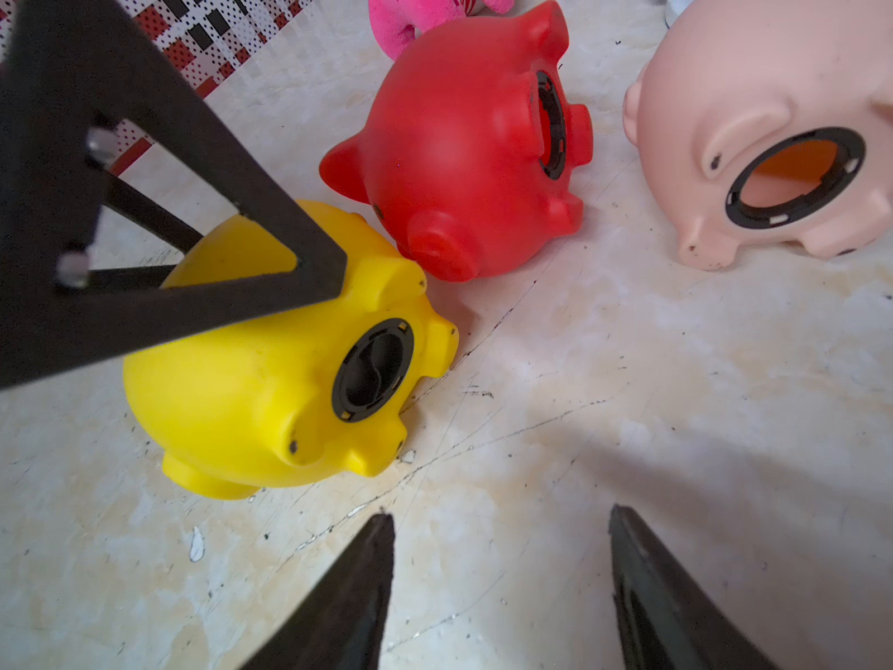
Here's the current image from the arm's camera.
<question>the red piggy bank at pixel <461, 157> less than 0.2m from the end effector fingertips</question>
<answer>yes</answer>
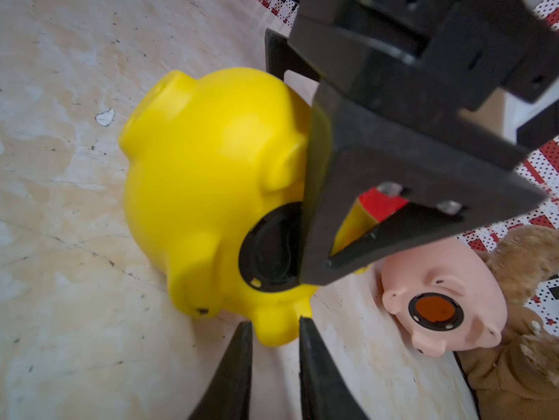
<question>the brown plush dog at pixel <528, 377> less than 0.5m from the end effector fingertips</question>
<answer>yes</answer>
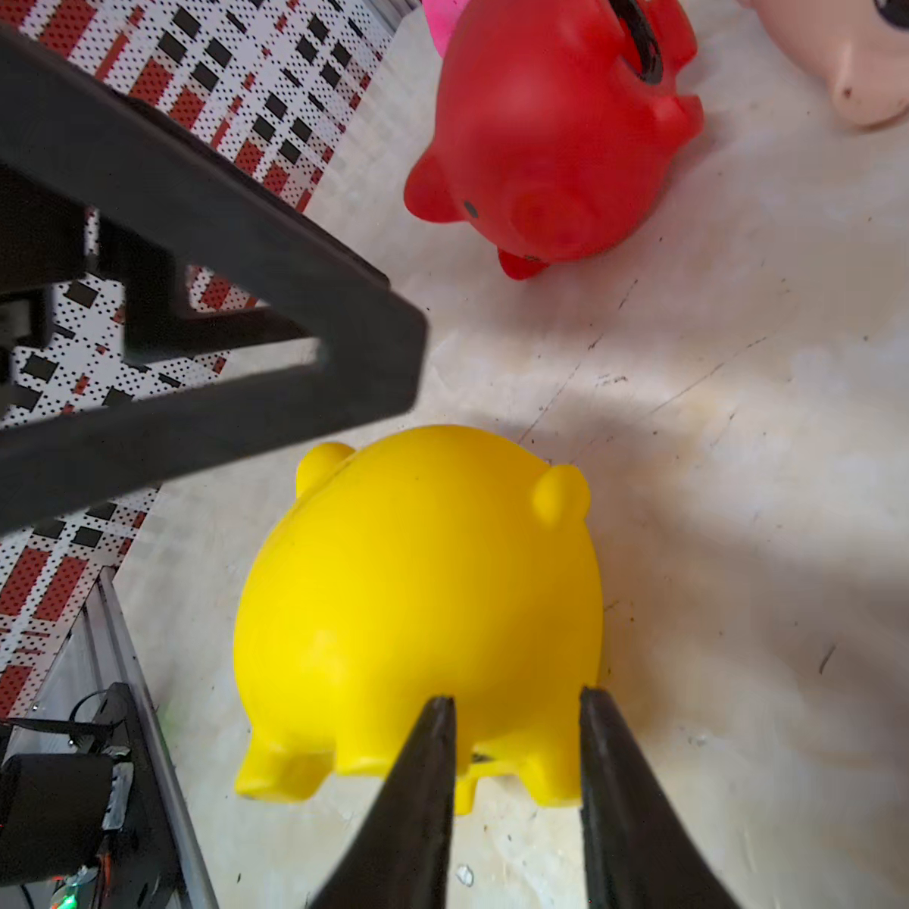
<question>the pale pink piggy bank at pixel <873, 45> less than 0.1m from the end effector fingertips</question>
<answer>no</answer>
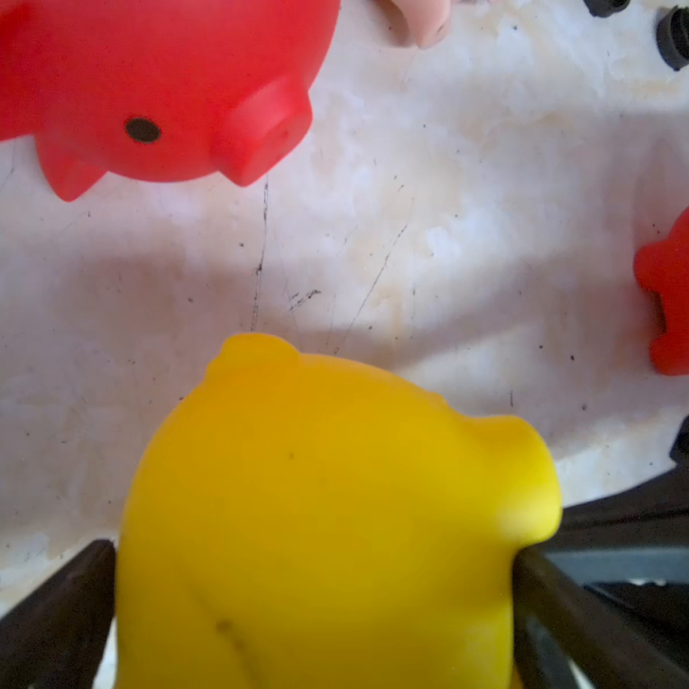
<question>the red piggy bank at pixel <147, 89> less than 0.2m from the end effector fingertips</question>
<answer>yes</answer>
